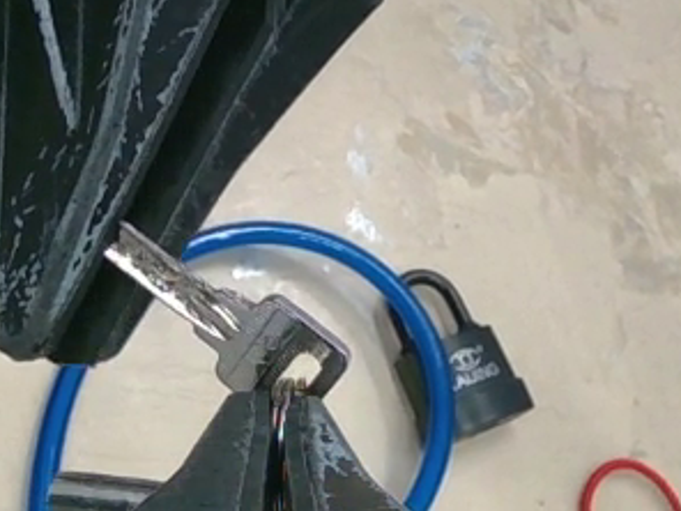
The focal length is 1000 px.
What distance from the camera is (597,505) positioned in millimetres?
524

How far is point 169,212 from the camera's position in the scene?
15.3cm

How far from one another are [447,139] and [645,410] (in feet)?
0.611

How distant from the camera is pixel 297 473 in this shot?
10.5cm

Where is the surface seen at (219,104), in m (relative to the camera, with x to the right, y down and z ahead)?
(-0.018, -0.023, 0.150)

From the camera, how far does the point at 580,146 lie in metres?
0.614

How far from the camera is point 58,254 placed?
0.477 ft

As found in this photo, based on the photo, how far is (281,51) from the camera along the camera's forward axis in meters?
0.149

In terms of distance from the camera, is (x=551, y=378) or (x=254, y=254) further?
(x=551, y=378)

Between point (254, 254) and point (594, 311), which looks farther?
point (594, 311)

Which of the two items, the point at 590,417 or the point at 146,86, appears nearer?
the point at 146,86

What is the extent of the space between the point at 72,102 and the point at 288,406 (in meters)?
0.056

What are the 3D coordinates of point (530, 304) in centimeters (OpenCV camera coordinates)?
(10.3, 2.7, 55.5)

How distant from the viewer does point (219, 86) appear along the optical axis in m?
0.150

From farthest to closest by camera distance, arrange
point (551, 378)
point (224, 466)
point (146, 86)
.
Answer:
point (551, 378)
point (146, 86)
point (224, 466)

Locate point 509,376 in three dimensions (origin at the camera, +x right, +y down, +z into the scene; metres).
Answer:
(0.083, 0.060, 0.501)

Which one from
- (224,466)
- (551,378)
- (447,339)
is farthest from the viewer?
(551,378)

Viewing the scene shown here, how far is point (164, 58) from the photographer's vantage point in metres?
0.138

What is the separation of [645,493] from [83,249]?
18.00 inches

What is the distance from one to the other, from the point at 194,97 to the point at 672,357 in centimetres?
48.4

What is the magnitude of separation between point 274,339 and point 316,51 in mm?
44

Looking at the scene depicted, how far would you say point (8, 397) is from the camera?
431 millimetres

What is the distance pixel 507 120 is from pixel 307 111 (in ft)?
0.420
